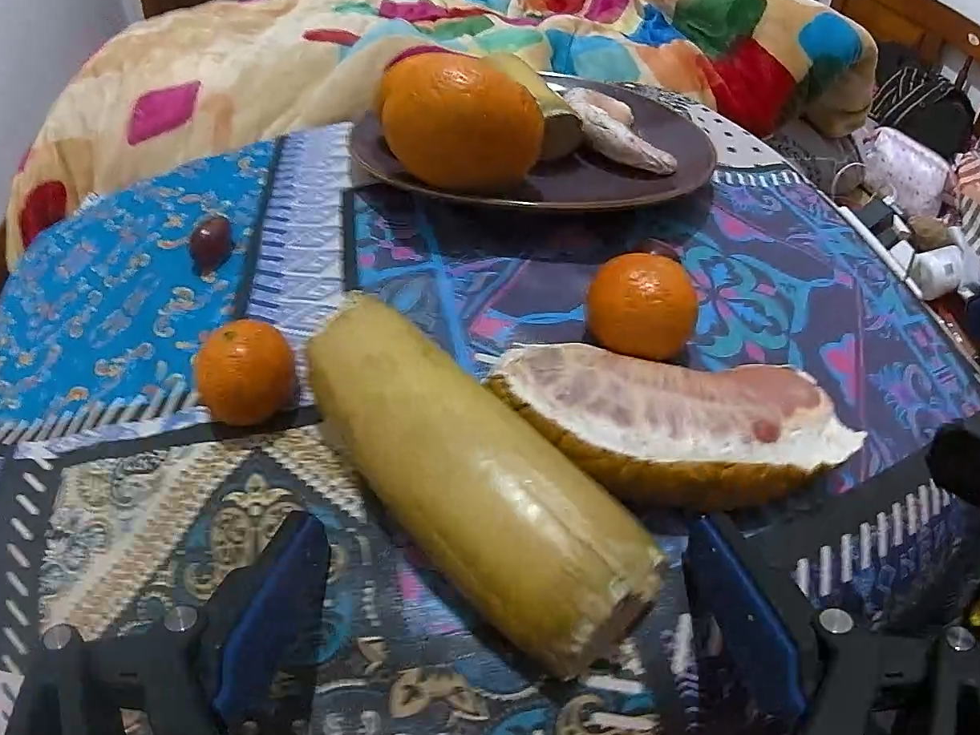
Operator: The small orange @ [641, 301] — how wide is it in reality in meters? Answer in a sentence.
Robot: It's about 0.035 metres across.
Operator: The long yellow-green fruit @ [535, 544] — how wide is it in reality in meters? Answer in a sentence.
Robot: It's about 0.036 metres across.
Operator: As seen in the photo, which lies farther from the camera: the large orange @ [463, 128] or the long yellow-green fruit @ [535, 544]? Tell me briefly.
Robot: Farther: the large orange
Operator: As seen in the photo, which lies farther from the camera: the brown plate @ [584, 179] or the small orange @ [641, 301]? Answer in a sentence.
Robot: The farther one is the brown plate.
